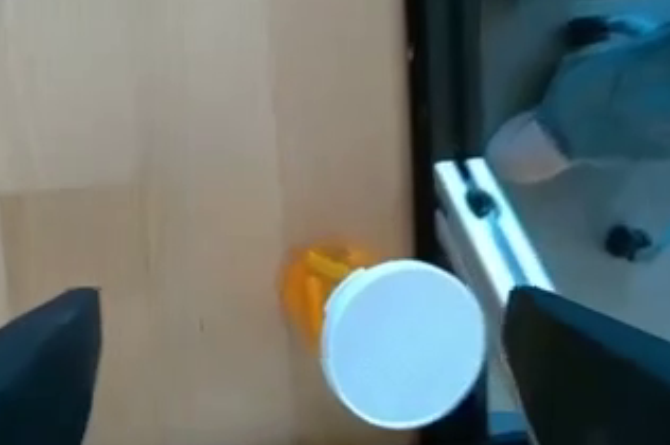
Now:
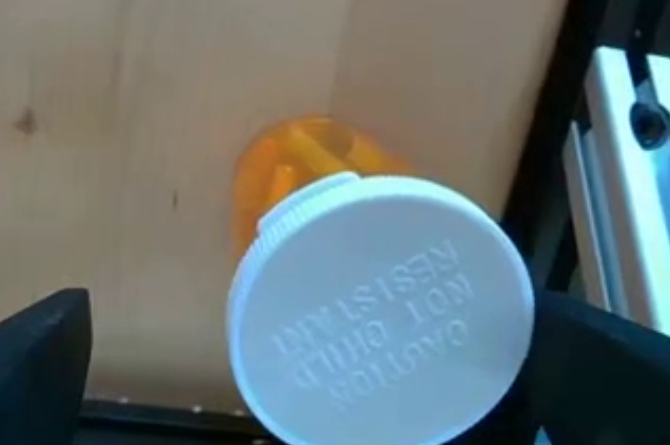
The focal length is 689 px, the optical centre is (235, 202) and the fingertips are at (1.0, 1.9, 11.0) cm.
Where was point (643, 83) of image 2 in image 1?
[468, 178]
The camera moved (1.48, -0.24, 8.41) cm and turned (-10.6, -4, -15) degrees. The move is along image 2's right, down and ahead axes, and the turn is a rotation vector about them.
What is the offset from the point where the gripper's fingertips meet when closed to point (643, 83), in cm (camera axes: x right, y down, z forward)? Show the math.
Match in image 1: (468, 178)
Lens distortion: small
Without the rotation = (468, 178) rotated by (10.6, 4, 15) degrees = (542, 118)
Parallax in x = 542 - 643 = -101 px
Pixels from centre = 542 - 235 = 307 px
Depth = (focal length · move right - pixels from centre · move ahead) / parallax = (689 · 1.48 - 307 · 8.41) / (-101) = (1019.72 - 2581.87) / (-101) = -1562.15 / (-101) = 15.5 cm
Right of the camera = (x - centre x) · depth / focal length = (643 - 235) · 15.5 / 689 = 9.2 cm
Down from the camera = (y - centre y) · depth / focal length = (83 - 202) · 15.5 / 689 = -2.7 cm
From the fingertips = (right, down, depth) - fingertips = (9.2, -2.7, 15.5) - (1.0, 1.9, 11.0) = (8.2, -4.6, 4.5) cm
Between the fingers? no
